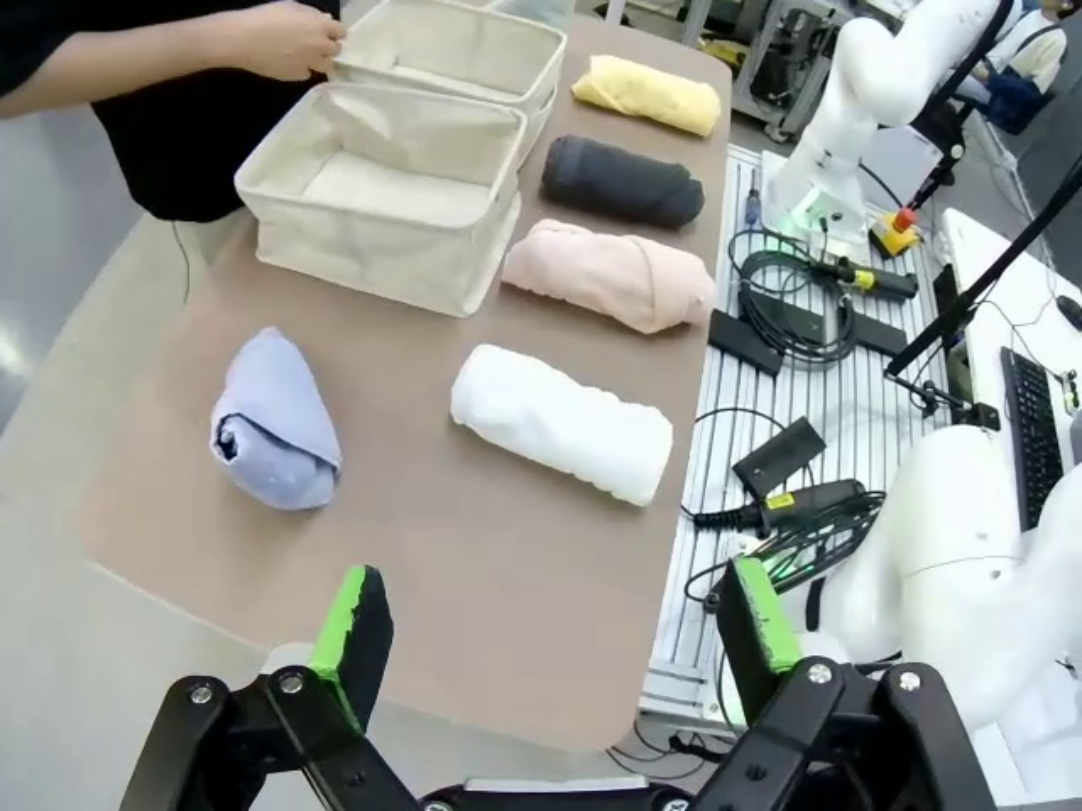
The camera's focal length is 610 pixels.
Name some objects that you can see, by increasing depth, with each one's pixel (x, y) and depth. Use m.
- light blue rolled cloth: [273, 433]; 0.436 m
- white rolled towel: [521, 404]; 0.548 m
- pink rolled towel: [648, 286]; 0.636 m
- dark gray rolled towel: [580, 173]; 0.720 m
- black keyboard: [1038, 467]; 0.801 m
- yellow rolled towel: [629, 88]; 0.843 m

